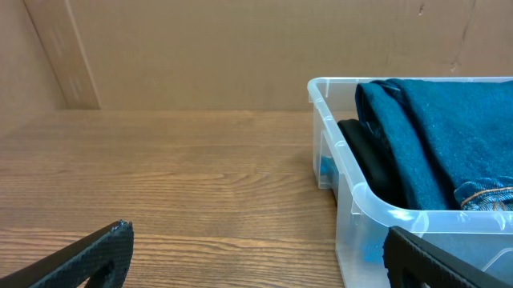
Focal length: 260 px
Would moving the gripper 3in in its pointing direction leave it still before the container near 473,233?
no
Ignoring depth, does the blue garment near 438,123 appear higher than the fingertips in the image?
Yes.
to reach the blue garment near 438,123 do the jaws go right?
yes
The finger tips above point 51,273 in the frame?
Yes.
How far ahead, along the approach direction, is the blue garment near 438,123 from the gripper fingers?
Estimated 6.6in.
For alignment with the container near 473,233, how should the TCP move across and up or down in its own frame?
Go 4.9in right and 1.5in down.
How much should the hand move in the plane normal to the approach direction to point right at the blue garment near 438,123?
Move the gripper 7.0in right and 0.8in down.
